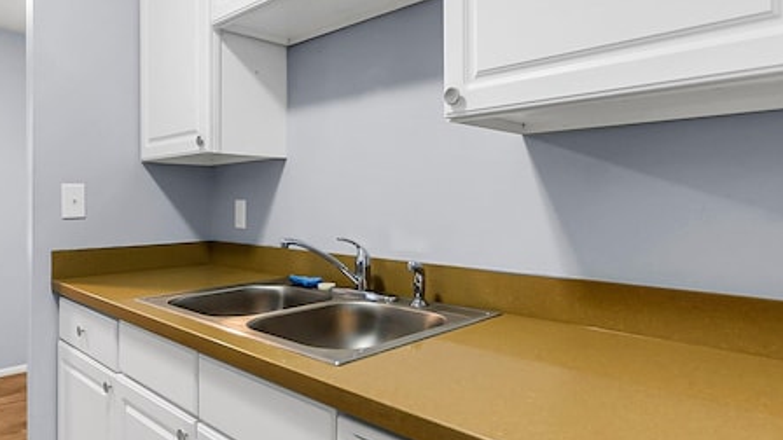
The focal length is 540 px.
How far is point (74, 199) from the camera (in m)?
1.980
